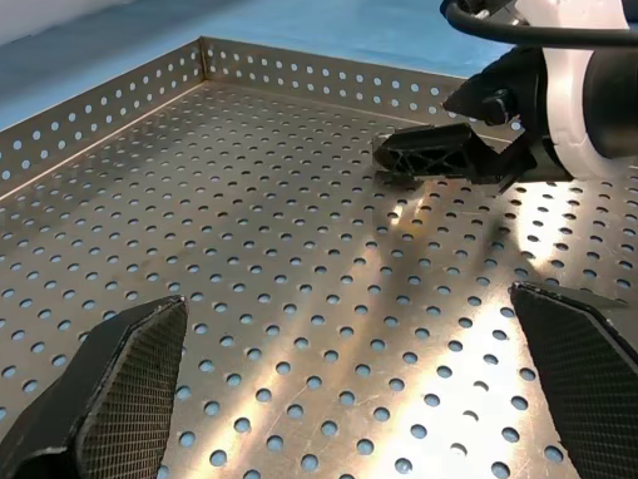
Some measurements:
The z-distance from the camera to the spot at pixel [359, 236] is 0.28 m.
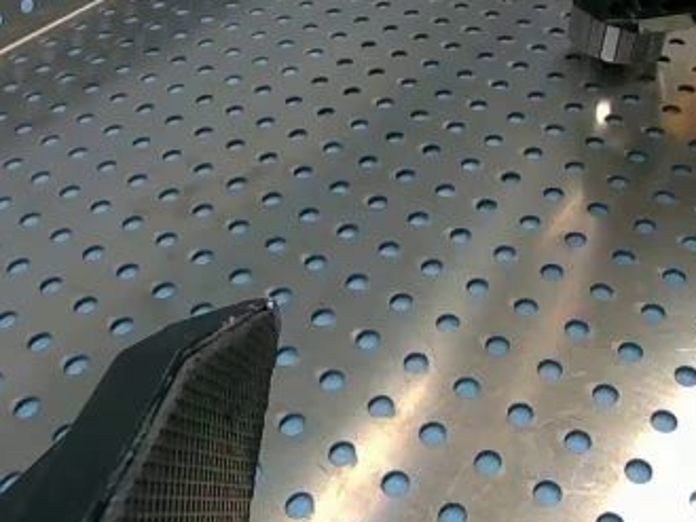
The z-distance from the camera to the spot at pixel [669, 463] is 0.19 m.
